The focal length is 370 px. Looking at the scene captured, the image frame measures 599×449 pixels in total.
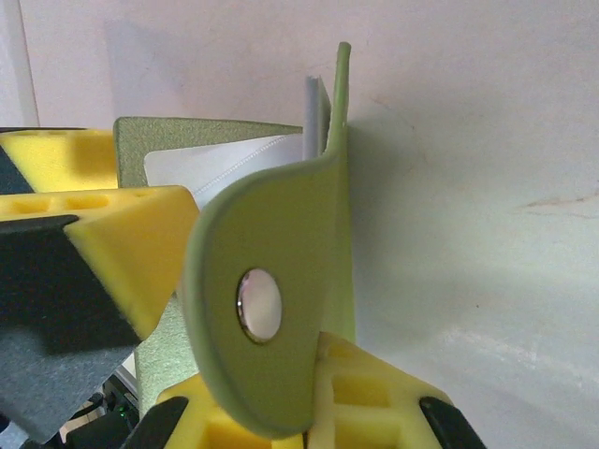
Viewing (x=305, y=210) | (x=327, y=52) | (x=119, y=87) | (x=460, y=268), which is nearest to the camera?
(x=305, y=210)

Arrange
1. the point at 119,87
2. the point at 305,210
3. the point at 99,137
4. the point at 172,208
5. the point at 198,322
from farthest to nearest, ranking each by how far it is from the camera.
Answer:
the point at 119,87
the point at 99,137
the point at 172,208
the point at 305,210
the point at 198,322

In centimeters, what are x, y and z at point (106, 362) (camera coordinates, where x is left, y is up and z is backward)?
(4.7, -3.4, -8.9)

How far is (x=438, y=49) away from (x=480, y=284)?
7.9cm

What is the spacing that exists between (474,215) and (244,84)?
0.431 feet

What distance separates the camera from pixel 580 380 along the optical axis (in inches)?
4.16

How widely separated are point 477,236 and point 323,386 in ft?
0.262

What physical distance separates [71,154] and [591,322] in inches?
8.12

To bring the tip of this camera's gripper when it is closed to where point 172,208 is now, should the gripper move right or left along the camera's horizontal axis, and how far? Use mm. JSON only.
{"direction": "left", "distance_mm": 36}

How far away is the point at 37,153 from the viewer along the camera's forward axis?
0.162 metres

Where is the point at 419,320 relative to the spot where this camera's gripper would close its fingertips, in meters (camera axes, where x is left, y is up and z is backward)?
(-0.045, -0.003, -0.046)

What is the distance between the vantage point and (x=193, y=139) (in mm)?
122

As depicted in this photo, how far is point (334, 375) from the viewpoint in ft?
0.236

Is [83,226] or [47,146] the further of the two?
[47,146]

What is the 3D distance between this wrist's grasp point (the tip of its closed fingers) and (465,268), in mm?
66

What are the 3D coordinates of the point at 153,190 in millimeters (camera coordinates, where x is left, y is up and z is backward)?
(40, 9, -101)

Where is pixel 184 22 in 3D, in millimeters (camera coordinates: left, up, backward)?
(69, 123, -222)

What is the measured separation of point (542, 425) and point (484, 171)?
8.2 cm

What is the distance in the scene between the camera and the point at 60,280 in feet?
0.252

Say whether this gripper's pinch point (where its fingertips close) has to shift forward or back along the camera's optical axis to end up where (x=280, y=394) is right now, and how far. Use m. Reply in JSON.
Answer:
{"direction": "back", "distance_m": 0.035}

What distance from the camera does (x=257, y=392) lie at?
5.4 cm

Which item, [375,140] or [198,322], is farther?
[375,140]

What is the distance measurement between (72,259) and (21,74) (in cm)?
64.4

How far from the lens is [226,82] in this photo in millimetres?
203

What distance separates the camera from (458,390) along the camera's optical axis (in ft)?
0.437

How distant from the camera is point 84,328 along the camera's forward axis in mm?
83

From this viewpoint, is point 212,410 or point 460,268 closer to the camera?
point 212,410
